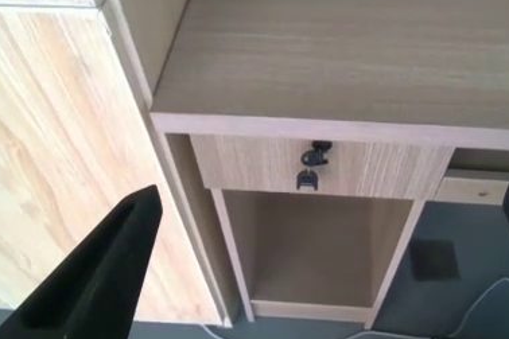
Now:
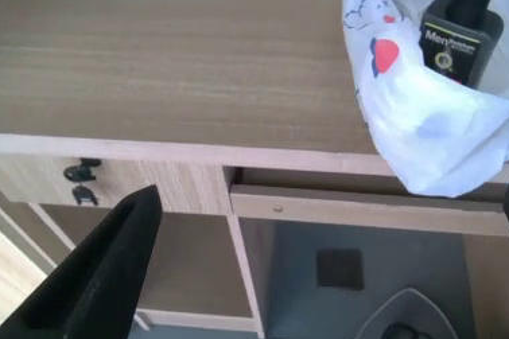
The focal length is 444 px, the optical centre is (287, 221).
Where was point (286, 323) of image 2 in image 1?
[392, 313]
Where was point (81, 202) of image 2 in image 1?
[299, 187]
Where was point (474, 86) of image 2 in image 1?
out of view
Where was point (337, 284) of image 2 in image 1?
[436, 274]
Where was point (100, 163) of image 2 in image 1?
[330, 146]
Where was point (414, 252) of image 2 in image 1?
[507, 242]
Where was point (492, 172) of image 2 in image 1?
out of view
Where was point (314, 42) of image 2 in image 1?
out of view
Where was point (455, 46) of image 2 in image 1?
out of view
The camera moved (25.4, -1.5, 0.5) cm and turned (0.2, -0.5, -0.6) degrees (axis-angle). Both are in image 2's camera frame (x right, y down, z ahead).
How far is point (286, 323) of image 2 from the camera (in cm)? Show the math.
Match in image 1: (392, 313)
Lens distortion: small
With the camera's turn undone = (392, 313) rotated by (-0.2, 0.5, 0.6) degrees = (395, 316)
Disparity in x = 395 - 286 = 109 px
Pixels from centre = 395 - 287 = 108 px
Depth = (focal length × move right - pixels from centre × move ahead) / disparity = (444 × 25.4 - 108 × 0.5) / 109 = (11277.6 - 54) / 109 = 11223.6 / 109 = 103.0 cm
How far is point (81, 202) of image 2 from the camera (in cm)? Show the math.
Match in image 1: (299, 187)
Lens distortion: small
With the camera's turn undone = (299, 187) rotated by (-0.2, 0.5, 0.6) degrees = (303, 189)
Disparity in x = 303 - 81 = 222 px
Pixels from centre = 303 - 287 = 16 px
Depth = (focal length × move right - pixels from centre × move ahead) / disparity = (444 × 25.4 - 16 × 0.5) / 222 = (11277.6 - 8) / 222 = 11269.6 / 222 = 50.8 cm
